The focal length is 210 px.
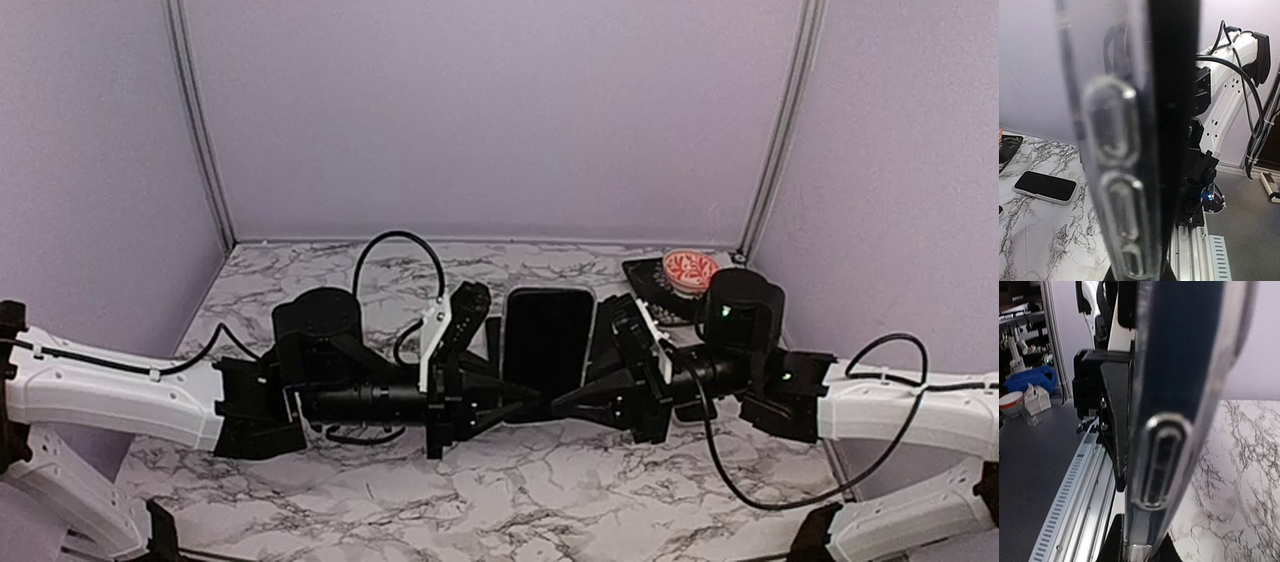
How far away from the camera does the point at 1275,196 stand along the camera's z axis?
1.796 feet

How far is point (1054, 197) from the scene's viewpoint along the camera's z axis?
427 mm

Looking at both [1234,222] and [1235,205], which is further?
[1235,205]

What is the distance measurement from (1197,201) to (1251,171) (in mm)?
333

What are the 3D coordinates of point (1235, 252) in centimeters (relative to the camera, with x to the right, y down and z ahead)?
(21.1, 24.3, 37.7)

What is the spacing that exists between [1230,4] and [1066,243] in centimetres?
71.2

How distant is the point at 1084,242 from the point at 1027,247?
0.110 meters

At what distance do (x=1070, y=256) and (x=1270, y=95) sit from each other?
690mm

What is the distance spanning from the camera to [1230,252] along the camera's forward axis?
1.238 feet

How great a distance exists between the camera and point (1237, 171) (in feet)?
2.209

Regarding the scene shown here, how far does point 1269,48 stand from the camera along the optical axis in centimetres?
34.5

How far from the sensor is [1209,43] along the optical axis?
1.742 feet

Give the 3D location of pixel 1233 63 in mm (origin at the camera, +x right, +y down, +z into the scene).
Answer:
(160, -132, 318)

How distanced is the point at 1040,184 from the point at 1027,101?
384 mm

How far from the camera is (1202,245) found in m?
0.390

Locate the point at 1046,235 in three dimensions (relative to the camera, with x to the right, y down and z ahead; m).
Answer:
(-0.181, 0.182, 0.350)

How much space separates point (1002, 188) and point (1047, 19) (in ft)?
1.727

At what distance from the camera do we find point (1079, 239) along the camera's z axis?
0.360m

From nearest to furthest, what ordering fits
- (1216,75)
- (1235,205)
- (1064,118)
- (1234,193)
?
(1216,75), (1235,205), (1234,193), (1064,118)

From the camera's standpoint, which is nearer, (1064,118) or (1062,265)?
(1062,265)

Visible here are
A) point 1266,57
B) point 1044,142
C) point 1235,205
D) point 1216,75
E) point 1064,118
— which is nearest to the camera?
point 1216,75

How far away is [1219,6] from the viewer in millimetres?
478

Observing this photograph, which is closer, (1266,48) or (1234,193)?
(1266,48)
